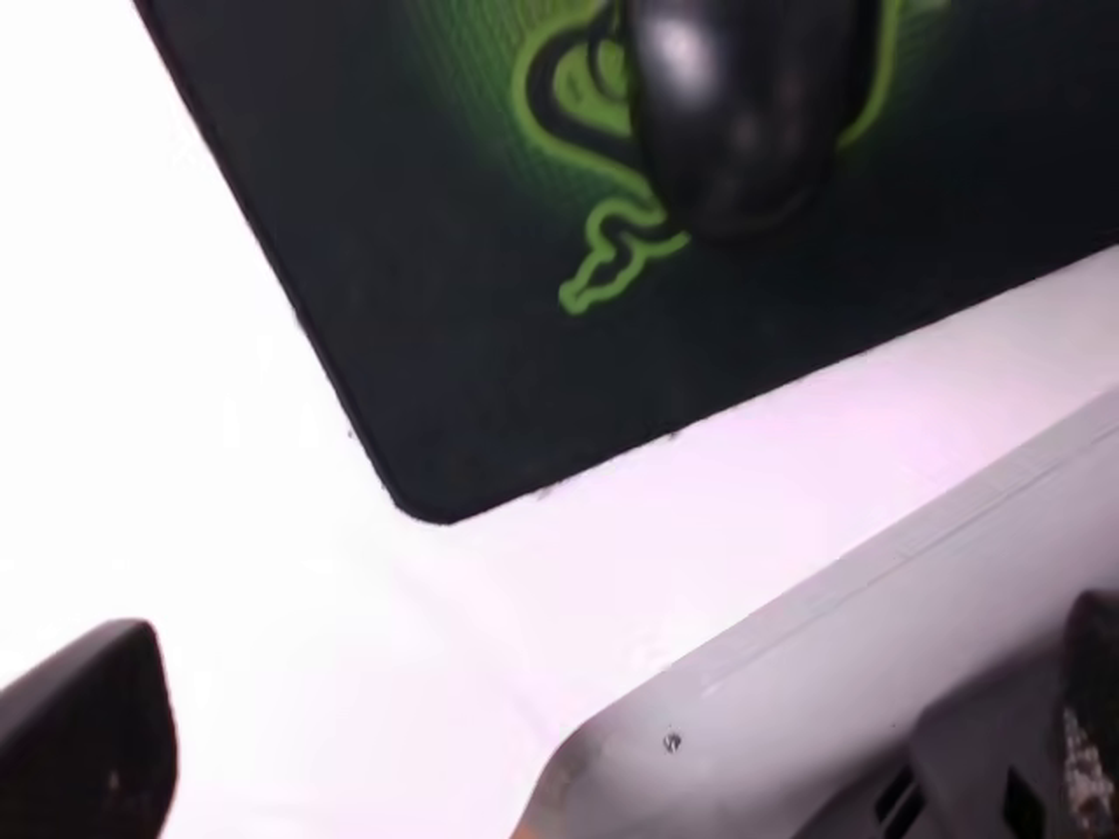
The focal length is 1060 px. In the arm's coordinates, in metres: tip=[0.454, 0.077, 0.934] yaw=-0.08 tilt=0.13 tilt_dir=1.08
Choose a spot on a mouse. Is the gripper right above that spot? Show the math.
Mouse: at (743, 105)
Spot straight below the gripper: (543, 344)
Gap right in the image ≈ 0.049 m
Gap up in the image ≈ 0.065 m
Image right, in the arm's axes = (cos(yaw), sin(yaw)) = (cos(-0.08), sin(-0.08)) = (0.997, -0.080)
Image up, in the arm's axes = (-sin(yaw), cos(yaw)) = (0.080, 0.997)
Move = gap right × image right + gap up × image up = 0.049 × (0.997, -0.080) + 0.065 × (0.080, 0.997) = (0.054, 0.061) m
New position = tip + move = (0.454, 0.077) + (0.054, 0.061) = (0.508, 0.138) m
Distance to move = √(0.054² + 0.061²) = 0.081 m
Lined up (within 0.02 m)? 0.081 ≥ 0.02, so no
